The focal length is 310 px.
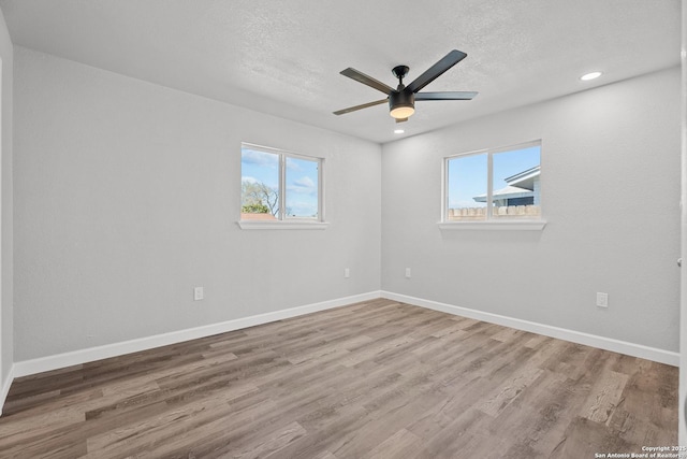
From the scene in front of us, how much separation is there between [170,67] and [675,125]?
418cm

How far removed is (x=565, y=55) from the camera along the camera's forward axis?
237 centimetres

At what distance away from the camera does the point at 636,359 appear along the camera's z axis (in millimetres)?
2650

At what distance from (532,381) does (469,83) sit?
2.51 meters

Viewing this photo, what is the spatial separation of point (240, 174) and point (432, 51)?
7.38 ft

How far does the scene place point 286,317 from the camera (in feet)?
12.5

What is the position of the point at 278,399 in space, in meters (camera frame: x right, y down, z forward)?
(-0.42, 1.10, 2.03)

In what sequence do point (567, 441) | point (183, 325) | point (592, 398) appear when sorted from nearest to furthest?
1. point (567, 441)
2. point (592, 398)
3. point (183, 325)

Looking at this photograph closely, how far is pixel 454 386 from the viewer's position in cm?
219

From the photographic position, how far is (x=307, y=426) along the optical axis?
175 cm

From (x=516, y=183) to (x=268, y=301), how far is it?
3192mm

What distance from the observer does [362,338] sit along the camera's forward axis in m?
3.15

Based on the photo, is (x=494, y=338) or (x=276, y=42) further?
(x=494, y=338)

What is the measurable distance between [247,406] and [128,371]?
1.16 metres

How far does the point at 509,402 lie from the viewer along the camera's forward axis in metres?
1.99

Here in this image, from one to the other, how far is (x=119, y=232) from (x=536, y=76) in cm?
388

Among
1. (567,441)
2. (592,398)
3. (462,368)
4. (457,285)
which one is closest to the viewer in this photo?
(567,441)

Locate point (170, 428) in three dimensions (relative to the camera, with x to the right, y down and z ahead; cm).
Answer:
(-96, 110, 173)

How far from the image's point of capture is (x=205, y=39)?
7.25 feet

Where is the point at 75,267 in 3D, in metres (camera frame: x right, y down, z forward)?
(-2.18, 0.31, 2.54)

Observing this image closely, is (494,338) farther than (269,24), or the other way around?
(494,338)

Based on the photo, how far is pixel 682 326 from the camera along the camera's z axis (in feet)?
1.18

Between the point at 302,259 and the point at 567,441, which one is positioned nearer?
the point at 567,441
